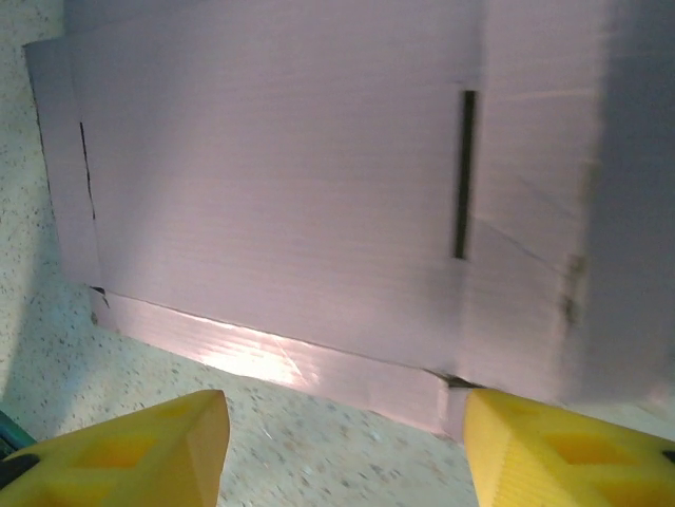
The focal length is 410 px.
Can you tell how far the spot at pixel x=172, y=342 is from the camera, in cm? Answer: 21.1 centimetres.
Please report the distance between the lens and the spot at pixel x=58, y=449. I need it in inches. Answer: 2.6 inches.
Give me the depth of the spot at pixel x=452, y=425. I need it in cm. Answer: 14.3 centimetres.
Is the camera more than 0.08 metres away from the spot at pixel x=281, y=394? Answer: Yes.
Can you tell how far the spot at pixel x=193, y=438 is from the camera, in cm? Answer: 7.5 centimetres.
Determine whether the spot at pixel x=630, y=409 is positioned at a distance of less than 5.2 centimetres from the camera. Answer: No.
